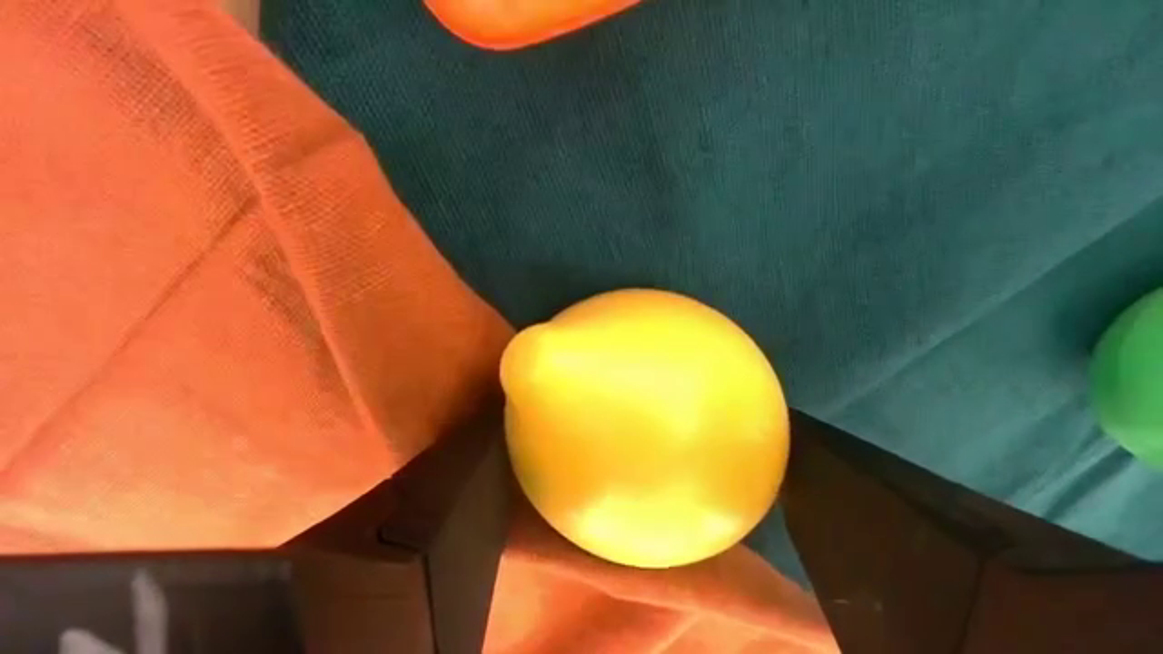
A vertical partition drawn in the image halfway between the yellow lemon and the green ball splits the picture in two. Which part holds the green ball: left or right?
A: left B: right
Answer: B
Turn this picture upside down. Is the yellow lemon then on the right or left of the green ball?
A: right B: left
Answer: A
